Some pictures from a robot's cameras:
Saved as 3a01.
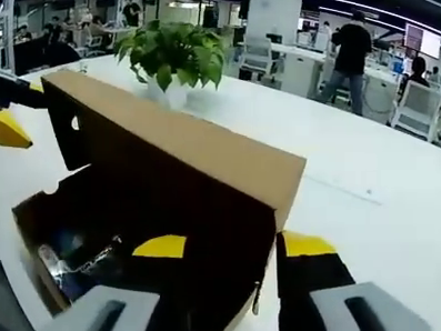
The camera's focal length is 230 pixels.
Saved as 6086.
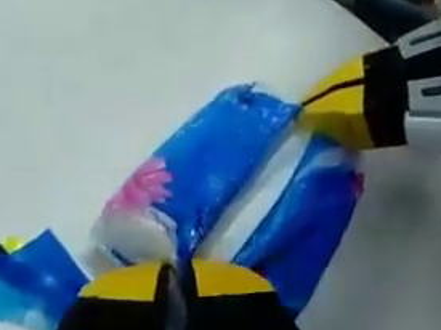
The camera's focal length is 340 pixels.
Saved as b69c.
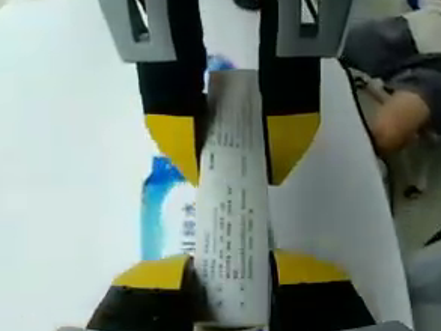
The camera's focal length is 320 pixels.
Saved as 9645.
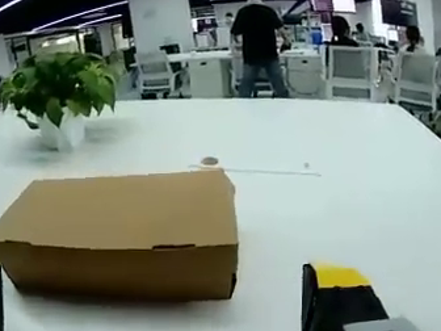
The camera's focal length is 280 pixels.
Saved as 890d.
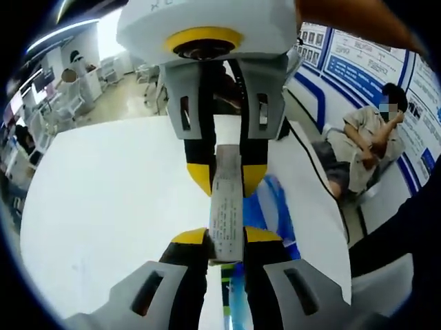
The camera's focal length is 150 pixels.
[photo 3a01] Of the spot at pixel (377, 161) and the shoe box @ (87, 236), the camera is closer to the shoe box @ (87, 236).
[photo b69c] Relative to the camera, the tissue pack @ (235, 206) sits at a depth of 12.8 cm.
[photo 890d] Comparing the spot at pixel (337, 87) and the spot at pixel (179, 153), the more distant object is the spot at pixel (337, 87).
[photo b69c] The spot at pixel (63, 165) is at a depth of 35.7 cm.
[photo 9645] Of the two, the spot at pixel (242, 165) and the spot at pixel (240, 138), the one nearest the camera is the spot at pixel (242, 165).
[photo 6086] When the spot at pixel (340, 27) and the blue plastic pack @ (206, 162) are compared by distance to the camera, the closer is the blue plastic pack @ (206, 162).
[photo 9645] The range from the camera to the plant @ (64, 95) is 63.5 cm.
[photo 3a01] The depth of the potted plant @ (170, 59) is 62.0 cm.
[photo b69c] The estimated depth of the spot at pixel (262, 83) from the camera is 11.4 cm.
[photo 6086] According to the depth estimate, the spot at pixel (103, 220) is 12.2 cm from the camera.
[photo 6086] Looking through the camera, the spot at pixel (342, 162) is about 15.6 cm away.
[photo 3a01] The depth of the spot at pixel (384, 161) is 59.3 cm.
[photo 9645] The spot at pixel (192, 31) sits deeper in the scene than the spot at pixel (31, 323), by 502.4 cm.
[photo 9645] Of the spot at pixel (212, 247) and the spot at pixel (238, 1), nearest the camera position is the spot at pixel (212, 247).
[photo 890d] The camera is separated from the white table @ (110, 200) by 23.0 cm.
